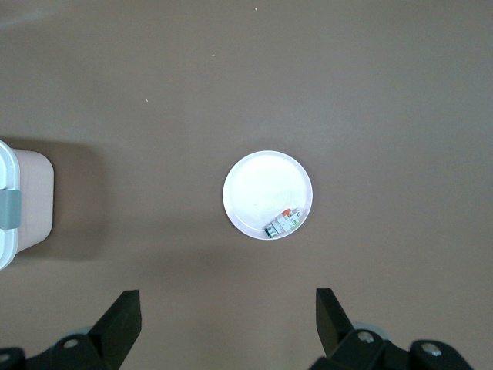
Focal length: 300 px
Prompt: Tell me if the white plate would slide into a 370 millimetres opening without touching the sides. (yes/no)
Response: Yes

